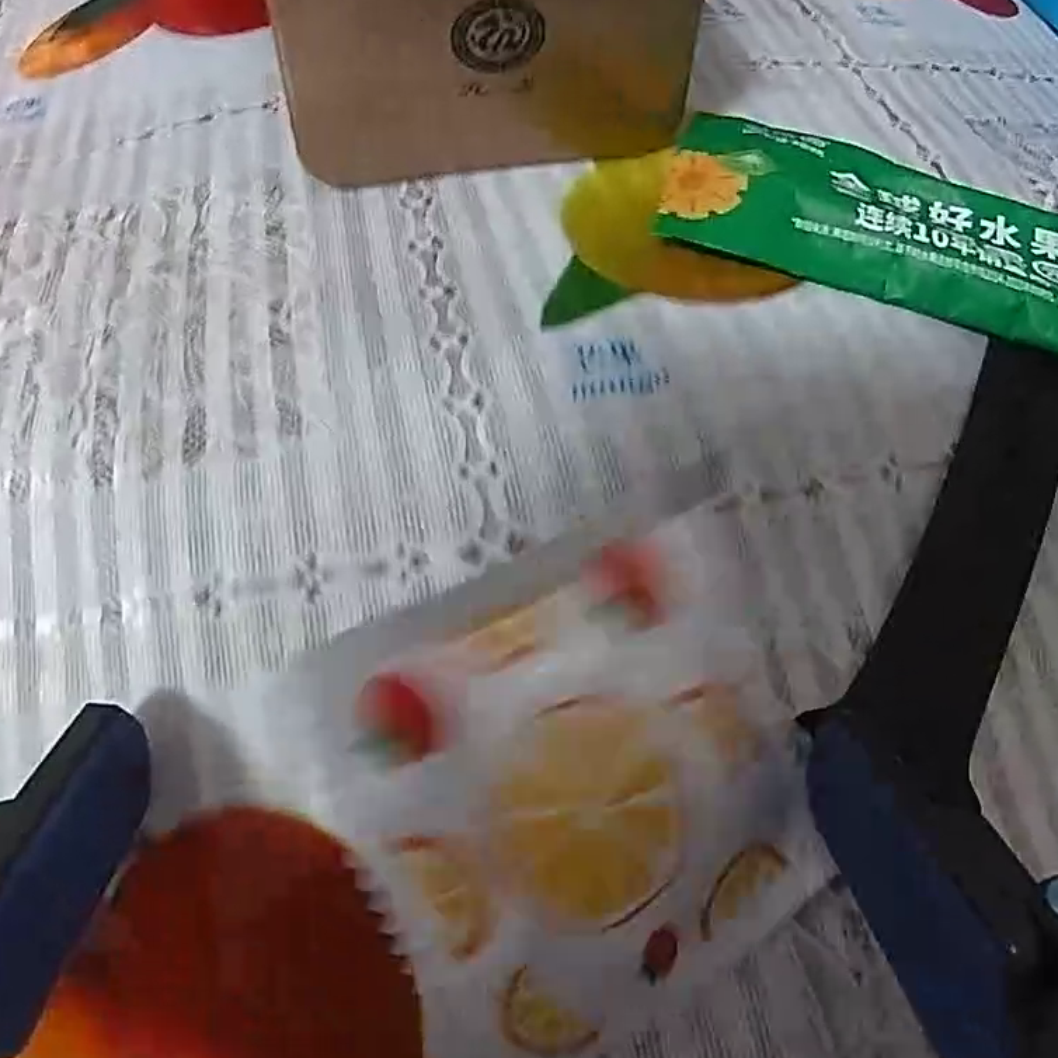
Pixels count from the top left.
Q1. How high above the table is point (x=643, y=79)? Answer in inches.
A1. 0.7 inches.

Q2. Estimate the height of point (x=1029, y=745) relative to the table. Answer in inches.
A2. 0.0 inches.

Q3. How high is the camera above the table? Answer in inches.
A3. 4.6 inches.

